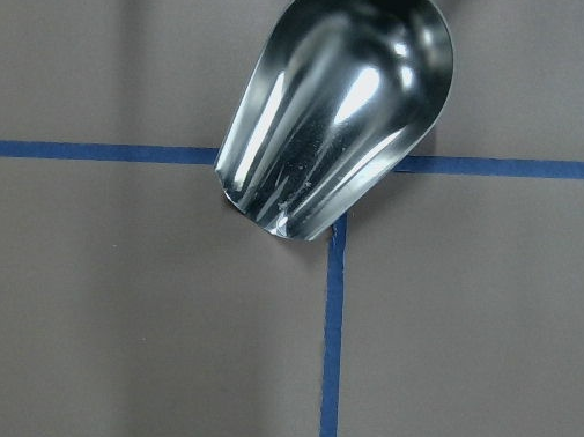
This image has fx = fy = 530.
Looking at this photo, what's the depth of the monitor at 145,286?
not in view
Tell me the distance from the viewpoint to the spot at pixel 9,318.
32.4cm
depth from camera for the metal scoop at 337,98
29.0cm
